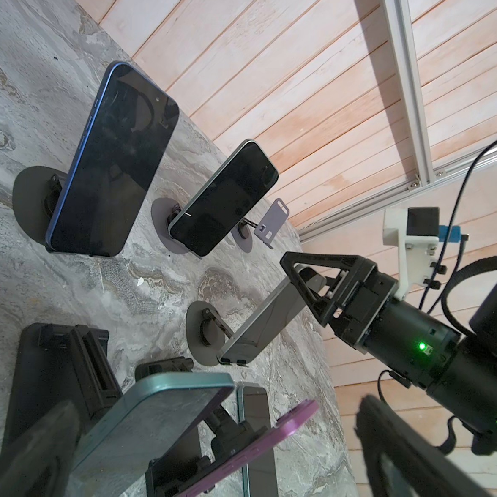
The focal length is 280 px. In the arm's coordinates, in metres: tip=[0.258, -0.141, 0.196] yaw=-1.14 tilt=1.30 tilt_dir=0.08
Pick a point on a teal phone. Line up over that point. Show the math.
Teal phone: pixel (152, 411)
Spot straight below the gripper: (114, 427)
Gap right in the image ≈ 0.013 m
Gap up in the image ≈ 0.006 m
Image right, in the arm's axes = (cos(yaw), sin(yaw)) = (cos(-1.14), sin(-1.14)) = (0.418, -0.909)
Image up, in the arm's axes = (-sin(yaw), cos(yaw)) = (0.909, 0.418)
Move = gap right × image right + gap up × image up = 0.013 × (0.418, -0.909) + 0.006 × (0.909, 0.418) = (0.011, -0.009) m
Goal = tip + move = (0.258, -0.141) + (0.011, -0.009) = (0.269, -0.150) m
Distance to move = √(0.011² + (-0.009)²) = 0.014 m
Lined up already (within 0.02 m)? 0.014 < 0.02, so yes
